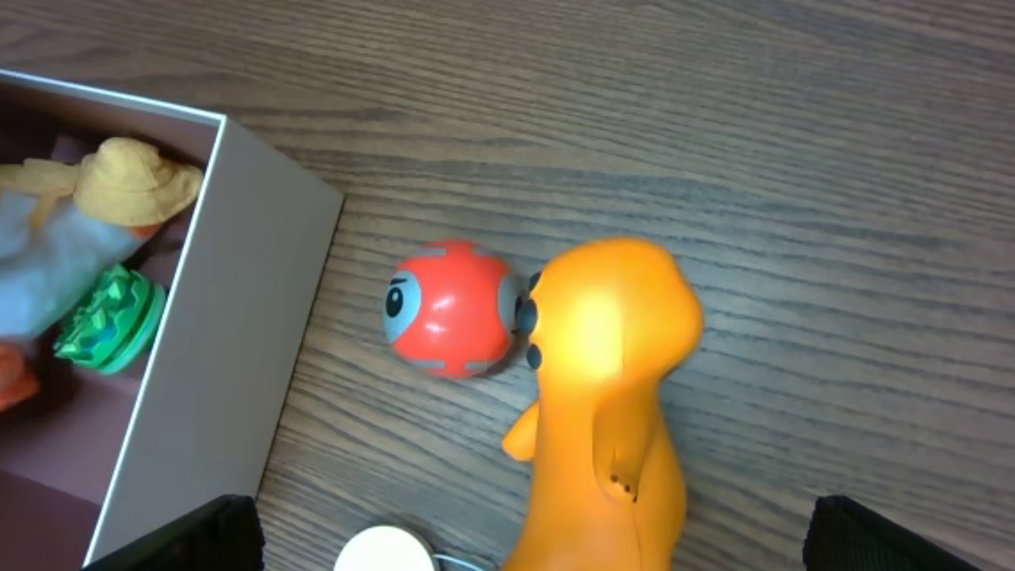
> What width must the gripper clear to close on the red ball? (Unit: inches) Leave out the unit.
2.0
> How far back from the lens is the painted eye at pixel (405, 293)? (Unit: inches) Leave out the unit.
9.0
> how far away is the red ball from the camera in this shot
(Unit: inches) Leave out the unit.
8.9
